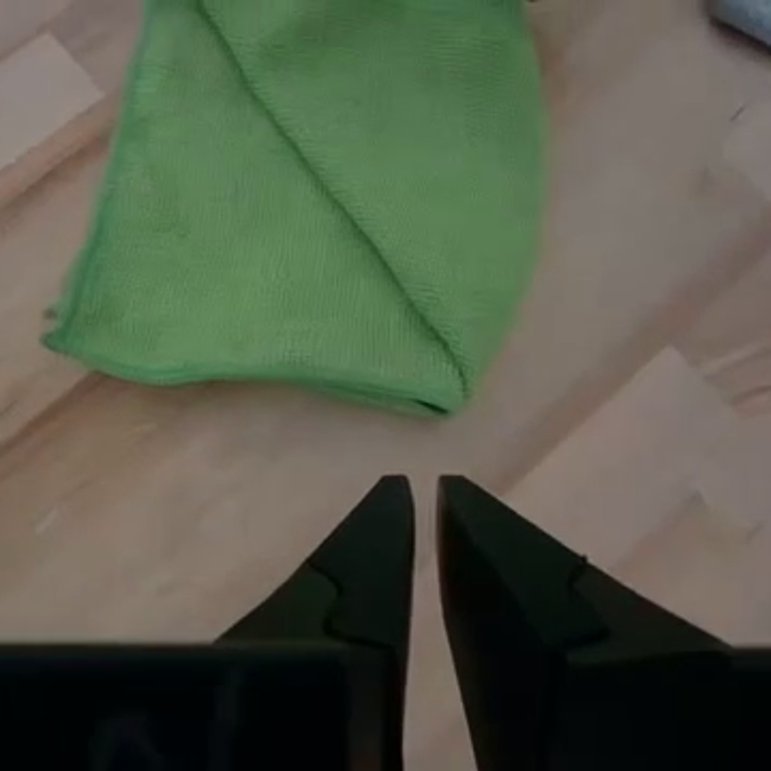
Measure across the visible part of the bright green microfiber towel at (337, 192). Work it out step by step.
Physical span ≈ 17.1 cm
Opposite edges: (110, 167), (537, 214)
Span in the image = √((537 - 110)² + (214 - 167)²) = 430 px
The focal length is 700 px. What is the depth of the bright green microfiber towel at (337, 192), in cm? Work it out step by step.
Depth = focal length × physical span / span in the image = 700 × 17.1 / 430 = 27.8 cm
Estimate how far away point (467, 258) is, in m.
0.271
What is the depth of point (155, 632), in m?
0.248
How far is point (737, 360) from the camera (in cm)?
27.6
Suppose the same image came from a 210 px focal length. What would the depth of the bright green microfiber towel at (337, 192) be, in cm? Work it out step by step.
Depth = focal length × physical span / span in the image = 210 × 17.1 / 430 = 8.4 cm
